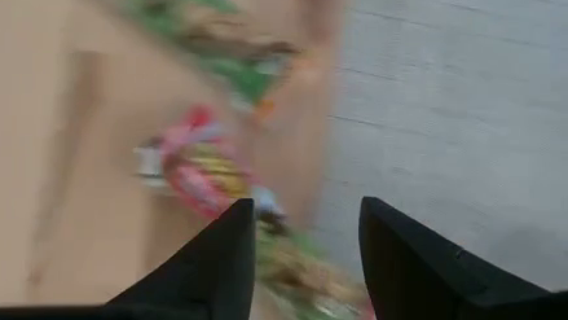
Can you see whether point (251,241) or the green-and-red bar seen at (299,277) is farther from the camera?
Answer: the green-and-red bar seen at (299,277)
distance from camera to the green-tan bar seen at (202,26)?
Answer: 186 mm
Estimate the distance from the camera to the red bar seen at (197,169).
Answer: 201 mm
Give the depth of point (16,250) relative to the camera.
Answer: 190 mm
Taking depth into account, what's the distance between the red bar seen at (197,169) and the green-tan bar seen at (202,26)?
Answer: 66 mm
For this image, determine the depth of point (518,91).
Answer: 223 mm
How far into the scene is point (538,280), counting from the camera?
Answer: 222 mm
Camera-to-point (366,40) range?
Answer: 212 mm
